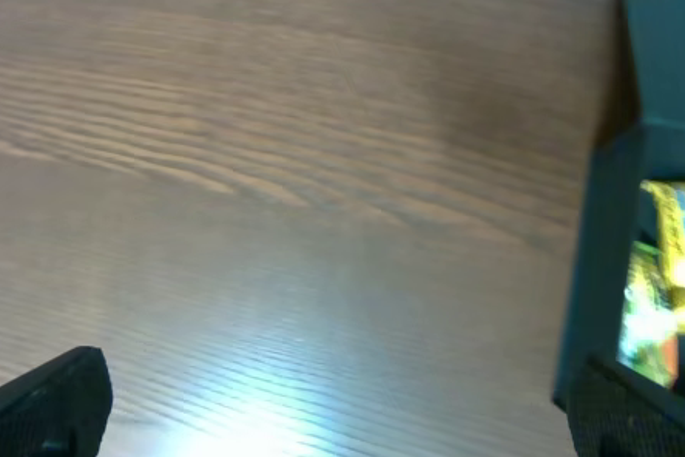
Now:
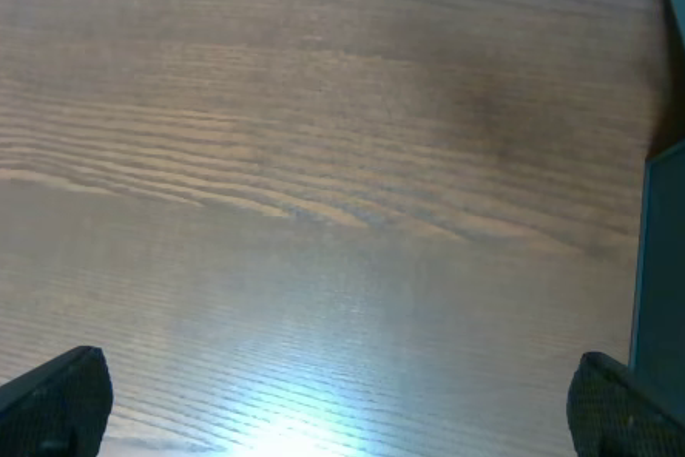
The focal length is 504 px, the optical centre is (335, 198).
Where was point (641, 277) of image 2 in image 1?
[576, 269]
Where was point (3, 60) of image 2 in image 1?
out of view
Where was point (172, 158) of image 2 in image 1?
[117, 127]
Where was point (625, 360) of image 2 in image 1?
[555, 351]
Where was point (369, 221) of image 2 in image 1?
[311, 200]
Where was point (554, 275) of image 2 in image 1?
[491, 263]
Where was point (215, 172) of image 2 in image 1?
[160, 143]
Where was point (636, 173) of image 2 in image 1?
[579, 166]
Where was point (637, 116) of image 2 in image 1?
[585, 108]
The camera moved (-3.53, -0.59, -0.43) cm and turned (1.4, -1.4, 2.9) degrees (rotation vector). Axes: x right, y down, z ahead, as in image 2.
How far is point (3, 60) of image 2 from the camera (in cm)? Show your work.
Match in image 1: out of view, so can't triangulate
Estimated depth ≈ 46.9 cm
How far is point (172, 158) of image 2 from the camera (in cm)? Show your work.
Match in image 1: (117, 127)
Lens distortion: small
Corrected for the turn = (117, 127) rotated by (-1.4, 1.4, -2.9) degrees = (129, 151)
Shift in x = 129 − 172 = -43 px
Pixels from centre = 129 − 335 = -206 px
Depth = (focal length × move right − pixels from centre × move ahead) ÷ shift = (504 × (-3.53) − (-206) × (-0.43)) ÷ (-43) = (-1779.12 − 88.58) ÷ (-43) = -1867.7 ÷ (-43) = 43.4 cm
